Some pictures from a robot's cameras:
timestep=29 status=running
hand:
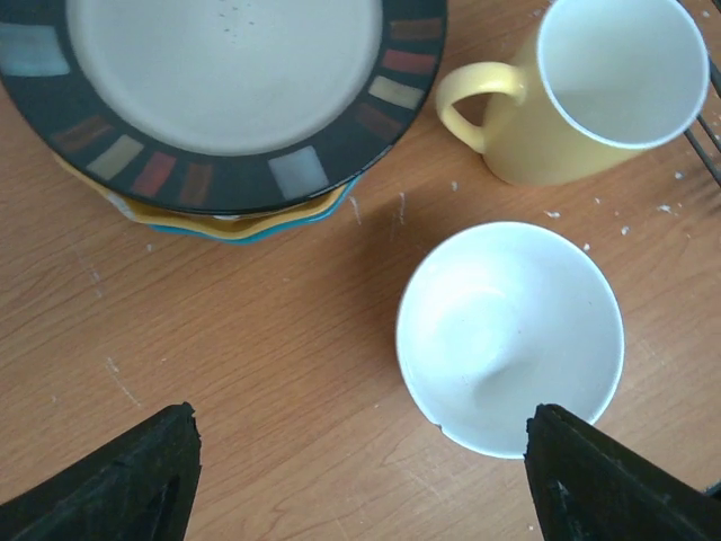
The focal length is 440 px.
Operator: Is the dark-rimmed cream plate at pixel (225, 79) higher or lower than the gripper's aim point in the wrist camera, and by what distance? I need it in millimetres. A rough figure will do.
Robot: The vertical component of the dark-rimmed cream plate at pixel (225, 79)'s offset from the gripper axis, in the wrist image, is 67 mm up.
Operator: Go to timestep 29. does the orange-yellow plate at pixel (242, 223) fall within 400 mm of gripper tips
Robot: yep
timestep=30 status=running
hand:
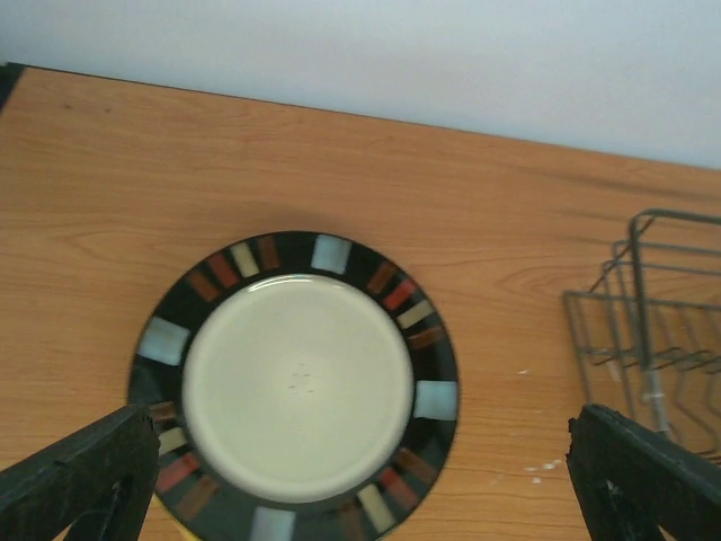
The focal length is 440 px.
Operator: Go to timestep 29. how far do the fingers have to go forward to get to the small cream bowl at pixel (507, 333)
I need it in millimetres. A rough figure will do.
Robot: Ignoring sideways offset, the small cream bowl at pixel (507, 333) is ahead of the fingertips along the gripper's pointing direction by 164 mm.
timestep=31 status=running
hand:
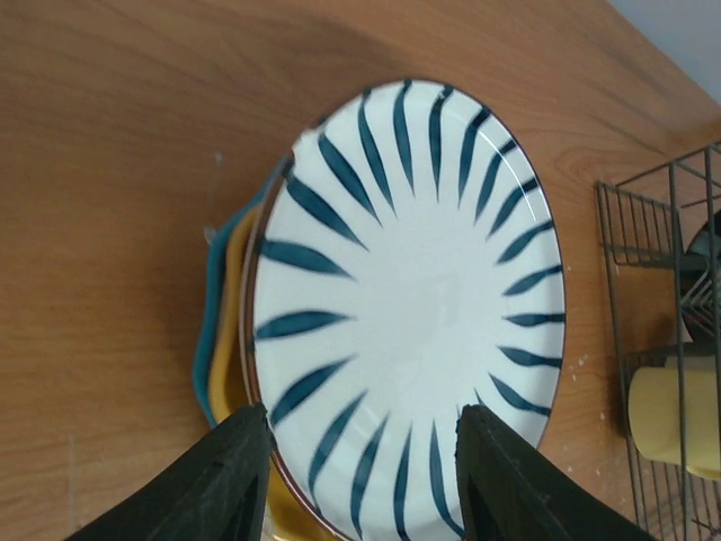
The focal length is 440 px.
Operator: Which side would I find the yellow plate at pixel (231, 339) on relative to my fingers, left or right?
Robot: To grasp the yellow plate at pixel (231, 339), the jaws have to slide left.
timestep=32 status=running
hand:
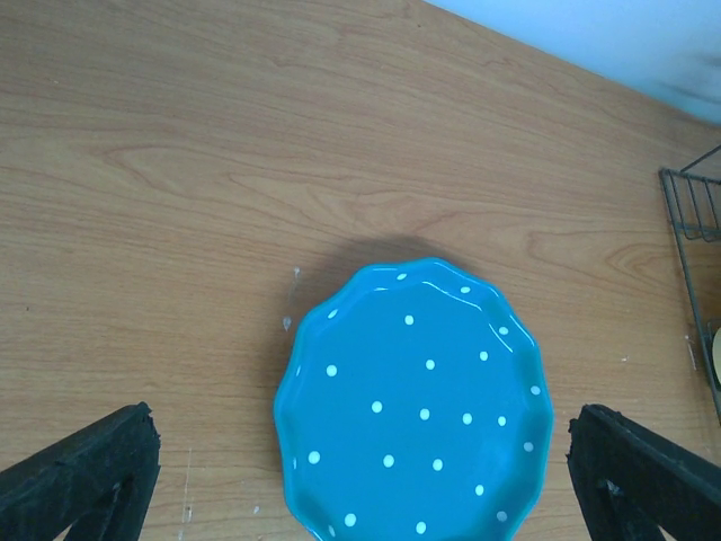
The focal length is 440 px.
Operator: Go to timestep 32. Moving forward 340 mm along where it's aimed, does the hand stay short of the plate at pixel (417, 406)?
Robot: nope
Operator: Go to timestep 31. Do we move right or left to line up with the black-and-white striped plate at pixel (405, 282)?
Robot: For alignment with the black-and-white striped plate at pixel (405, 282), the direction of travel is right.
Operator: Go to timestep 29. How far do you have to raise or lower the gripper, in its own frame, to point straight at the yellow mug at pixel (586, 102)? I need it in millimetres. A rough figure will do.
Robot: Measured in the wrist cam image, the yellow mug at pixel (586, 102)'s vertical distance from the end effector's aim line is 54 mm up.
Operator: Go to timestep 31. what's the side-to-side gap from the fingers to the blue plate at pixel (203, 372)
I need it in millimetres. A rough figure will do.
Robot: The lateral move that lines the hand up with the blue plate at pixel (203, 372) is 54 mm left.
